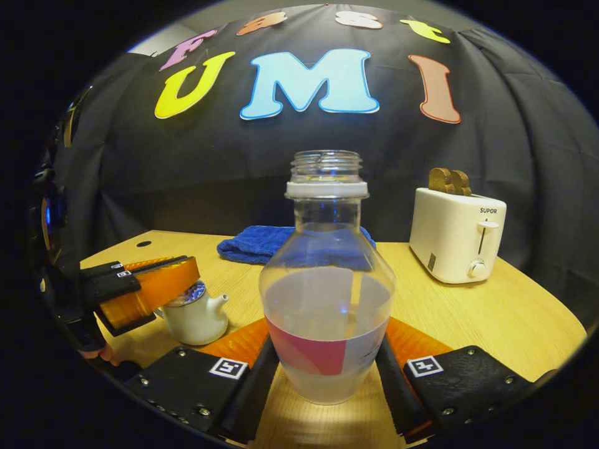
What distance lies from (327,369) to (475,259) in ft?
0.92

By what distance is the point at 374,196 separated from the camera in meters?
0.43

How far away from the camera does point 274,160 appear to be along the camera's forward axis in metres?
0.44

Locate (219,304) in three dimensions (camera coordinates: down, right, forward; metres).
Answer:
(0.093, -0.087, 0.179)

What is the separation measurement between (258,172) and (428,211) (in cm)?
38.5

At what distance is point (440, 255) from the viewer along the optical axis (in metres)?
0.25

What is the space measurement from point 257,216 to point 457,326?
0.48 meters

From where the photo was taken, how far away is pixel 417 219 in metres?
0.35

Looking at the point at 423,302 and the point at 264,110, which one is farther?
the point at 264,110

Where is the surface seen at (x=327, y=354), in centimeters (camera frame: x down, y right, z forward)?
(6.8, 1.0, 7.2)

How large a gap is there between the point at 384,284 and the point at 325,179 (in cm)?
5.6

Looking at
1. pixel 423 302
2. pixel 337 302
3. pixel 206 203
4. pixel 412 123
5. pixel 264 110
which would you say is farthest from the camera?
pixel 206 203

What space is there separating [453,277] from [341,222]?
0.28m

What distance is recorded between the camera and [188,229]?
1.865 feet

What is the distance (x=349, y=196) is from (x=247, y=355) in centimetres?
10.5

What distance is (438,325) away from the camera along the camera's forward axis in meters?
0.16

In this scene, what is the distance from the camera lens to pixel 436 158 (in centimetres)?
36.9

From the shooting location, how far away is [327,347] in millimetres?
70

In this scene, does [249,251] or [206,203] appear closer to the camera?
[249,251]

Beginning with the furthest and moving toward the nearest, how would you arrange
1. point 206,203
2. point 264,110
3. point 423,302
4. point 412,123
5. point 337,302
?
point 206,203 > point 264,110 > point 412,123 > point 423,302 > point 337,302

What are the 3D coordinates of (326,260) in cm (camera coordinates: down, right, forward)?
(1.6, 1.1, 7.6)

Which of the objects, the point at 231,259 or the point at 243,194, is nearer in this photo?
the point at 231,259

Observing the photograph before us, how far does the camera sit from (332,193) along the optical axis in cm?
7.4
